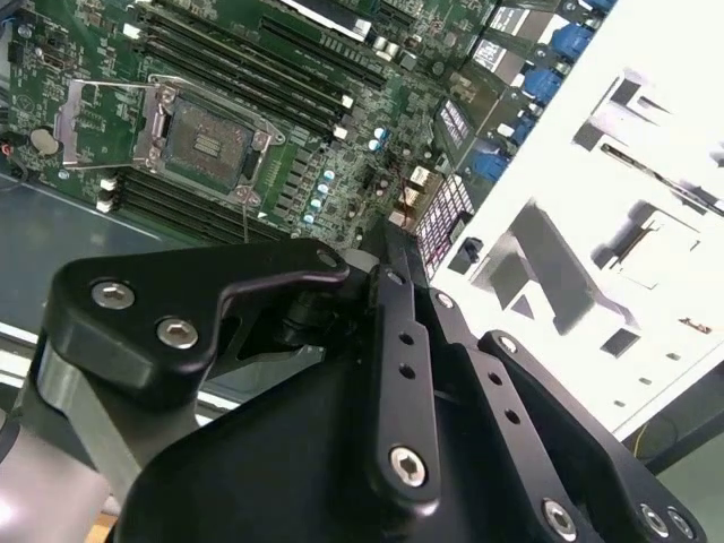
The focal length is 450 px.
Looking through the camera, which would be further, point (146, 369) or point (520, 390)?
point (520, 390)

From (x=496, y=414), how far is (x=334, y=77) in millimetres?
282

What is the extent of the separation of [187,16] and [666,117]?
0.34 meters

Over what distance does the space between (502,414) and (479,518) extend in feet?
0.07

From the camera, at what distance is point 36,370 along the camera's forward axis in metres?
0.08

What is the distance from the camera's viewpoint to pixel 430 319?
116 mm

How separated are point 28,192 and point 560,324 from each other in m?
0.41

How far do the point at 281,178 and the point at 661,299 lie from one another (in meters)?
0.37

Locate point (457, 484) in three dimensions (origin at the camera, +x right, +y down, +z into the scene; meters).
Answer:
(0.016, 0.035, 0.072)

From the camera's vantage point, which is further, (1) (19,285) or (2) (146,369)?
(1) (19,285)

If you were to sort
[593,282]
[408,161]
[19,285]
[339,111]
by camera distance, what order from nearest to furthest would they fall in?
[593,282], [339,111], [408,161], [19,285]

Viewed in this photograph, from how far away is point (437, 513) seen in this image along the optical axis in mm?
65

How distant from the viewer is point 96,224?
0.36 metres

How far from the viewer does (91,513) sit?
0.40m

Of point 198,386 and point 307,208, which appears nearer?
point 198,386

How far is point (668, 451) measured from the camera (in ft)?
5.73

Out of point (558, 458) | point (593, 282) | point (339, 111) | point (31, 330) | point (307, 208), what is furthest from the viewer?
point (31, 330)

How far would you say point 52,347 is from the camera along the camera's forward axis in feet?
0.23

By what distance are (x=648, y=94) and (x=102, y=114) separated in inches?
15.31

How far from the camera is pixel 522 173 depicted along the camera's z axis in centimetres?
18.7

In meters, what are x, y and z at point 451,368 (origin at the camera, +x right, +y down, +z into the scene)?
(0.021, 0.022, 0.101)

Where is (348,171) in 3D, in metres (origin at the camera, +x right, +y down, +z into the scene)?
(-0.009, -0.075, 0.346)

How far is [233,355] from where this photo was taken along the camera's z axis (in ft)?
0.32
